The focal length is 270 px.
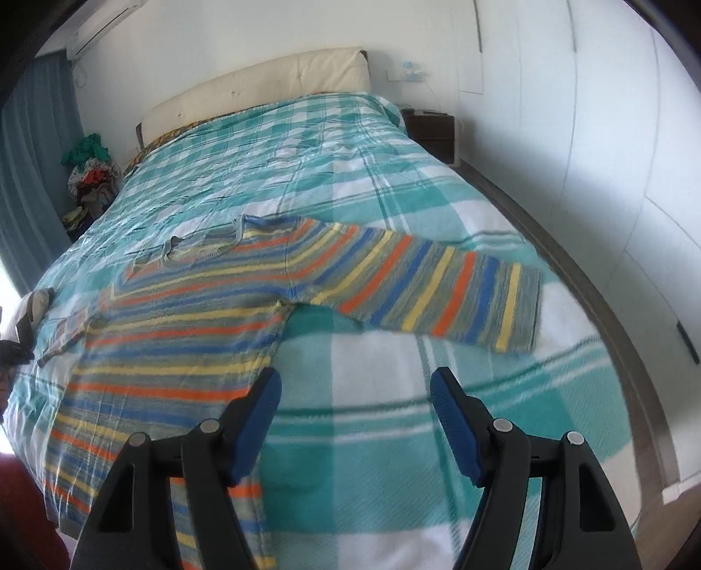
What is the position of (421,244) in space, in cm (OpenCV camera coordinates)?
(7.8, -6.5, 30.0)

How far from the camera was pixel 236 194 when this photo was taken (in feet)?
1.86

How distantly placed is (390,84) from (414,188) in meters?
1.62

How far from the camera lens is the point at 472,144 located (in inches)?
58.07

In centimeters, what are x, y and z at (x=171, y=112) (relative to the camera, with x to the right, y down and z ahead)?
(-123.4, -128.2, 117.1)

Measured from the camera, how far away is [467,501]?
11.9 centimetres

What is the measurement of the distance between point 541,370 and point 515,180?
4.654 ft

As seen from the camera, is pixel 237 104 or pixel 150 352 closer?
pixel 150 352

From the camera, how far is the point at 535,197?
3.412 feet

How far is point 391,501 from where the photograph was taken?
0.13 m

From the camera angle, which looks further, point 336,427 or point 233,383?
point 233,383

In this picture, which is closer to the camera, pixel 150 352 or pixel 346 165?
pixel 150 352

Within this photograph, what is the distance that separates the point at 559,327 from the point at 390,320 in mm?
157

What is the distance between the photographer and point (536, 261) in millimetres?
253

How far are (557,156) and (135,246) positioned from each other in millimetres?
1496

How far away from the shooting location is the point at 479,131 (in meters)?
1.32

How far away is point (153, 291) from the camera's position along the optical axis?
331 millimetres
